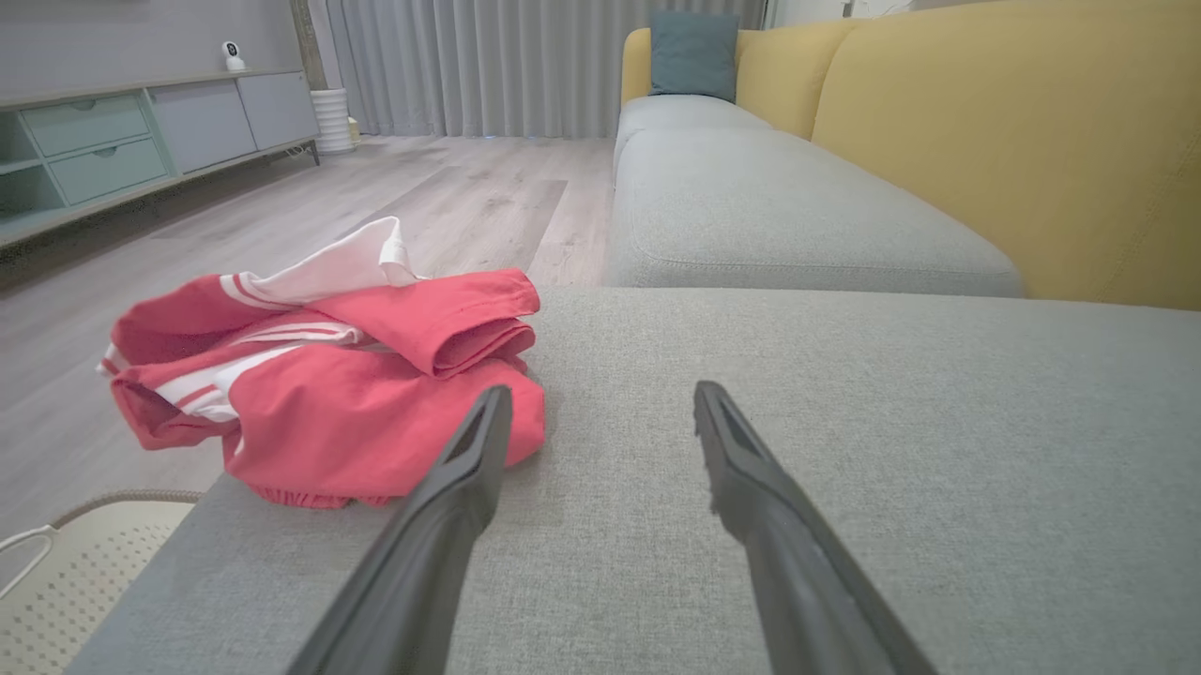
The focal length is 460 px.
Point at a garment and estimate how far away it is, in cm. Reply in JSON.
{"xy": [335, 378], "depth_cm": 20.6}
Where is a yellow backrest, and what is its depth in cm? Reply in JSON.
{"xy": [1015, 106], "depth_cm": 66.7}
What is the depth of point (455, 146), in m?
3.078
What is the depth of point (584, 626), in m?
0.180
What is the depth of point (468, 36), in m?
3.112
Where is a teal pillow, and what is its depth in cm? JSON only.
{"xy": [694, 38], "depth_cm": 232.7}
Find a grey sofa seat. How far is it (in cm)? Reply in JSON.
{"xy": [748, 212], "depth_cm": 66.8}
